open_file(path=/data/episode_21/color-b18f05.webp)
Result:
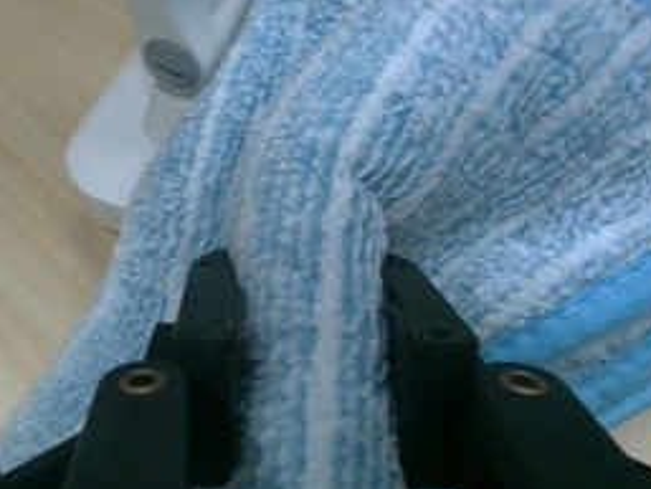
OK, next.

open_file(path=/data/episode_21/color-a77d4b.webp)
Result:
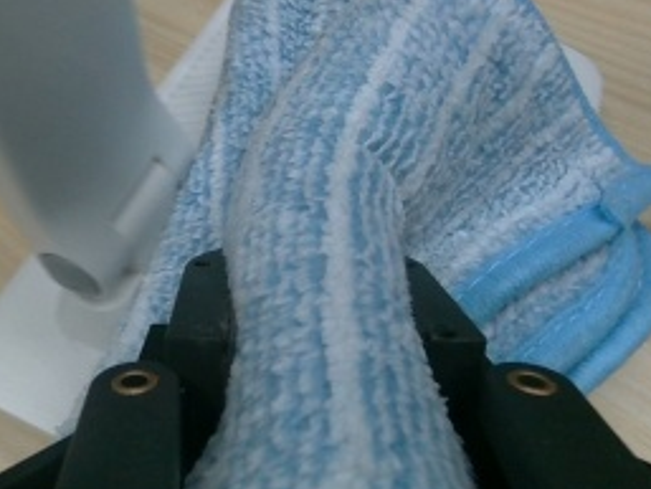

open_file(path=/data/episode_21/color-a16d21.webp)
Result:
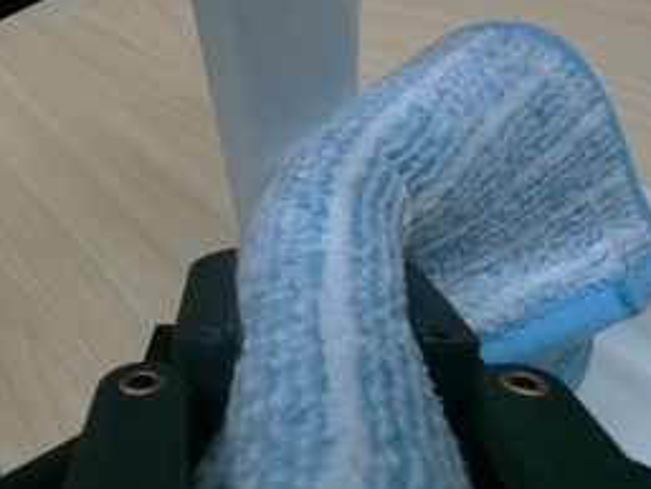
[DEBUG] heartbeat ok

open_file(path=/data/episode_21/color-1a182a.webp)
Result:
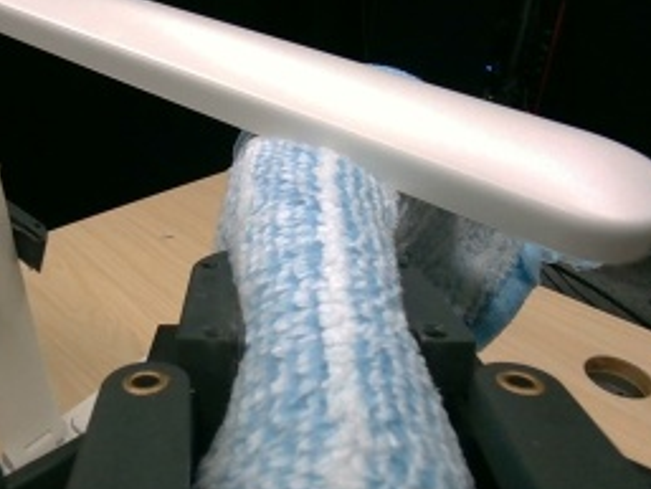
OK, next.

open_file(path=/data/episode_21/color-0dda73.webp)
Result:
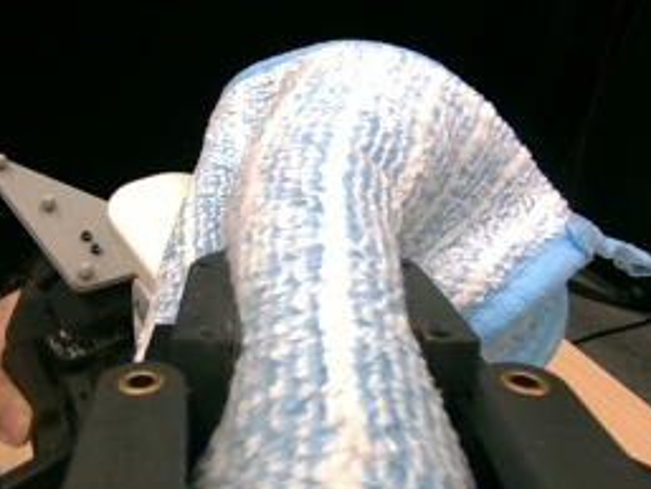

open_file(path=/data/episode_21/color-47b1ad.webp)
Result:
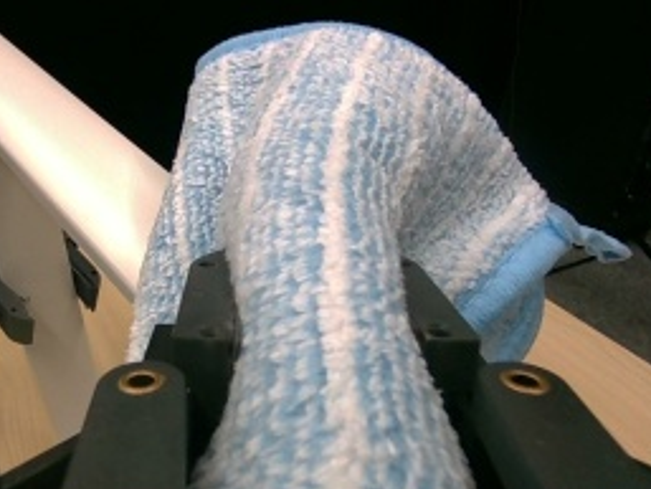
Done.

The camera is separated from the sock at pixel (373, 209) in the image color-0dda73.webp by nine centimetres.
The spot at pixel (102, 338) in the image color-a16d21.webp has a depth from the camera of twenty-one centimetres.
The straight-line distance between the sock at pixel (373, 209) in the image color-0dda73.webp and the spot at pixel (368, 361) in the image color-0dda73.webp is three centimetres.
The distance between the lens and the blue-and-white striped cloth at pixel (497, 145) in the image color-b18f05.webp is eleven centimetres.
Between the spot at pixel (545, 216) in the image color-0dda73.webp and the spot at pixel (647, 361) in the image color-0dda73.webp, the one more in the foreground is the spot at pixel (545, 216) in the image color-0dda73.webp.
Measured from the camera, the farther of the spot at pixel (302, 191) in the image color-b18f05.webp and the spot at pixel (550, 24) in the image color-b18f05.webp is the spot at pixel (550, 24) in the image color-b18f05.webp.
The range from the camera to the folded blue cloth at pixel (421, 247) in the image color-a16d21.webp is twelve centimetres.
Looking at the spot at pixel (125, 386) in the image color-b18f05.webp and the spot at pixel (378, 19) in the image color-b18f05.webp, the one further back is the spot at pixel (378, 19) in the image color-b18f05.webp.
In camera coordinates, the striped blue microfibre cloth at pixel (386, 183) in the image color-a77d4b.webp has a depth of ten centimetres.
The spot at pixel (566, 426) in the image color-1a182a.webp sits seven centimetres from the camera.
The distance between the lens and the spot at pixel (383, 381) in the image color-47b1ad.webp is seven centimetres.
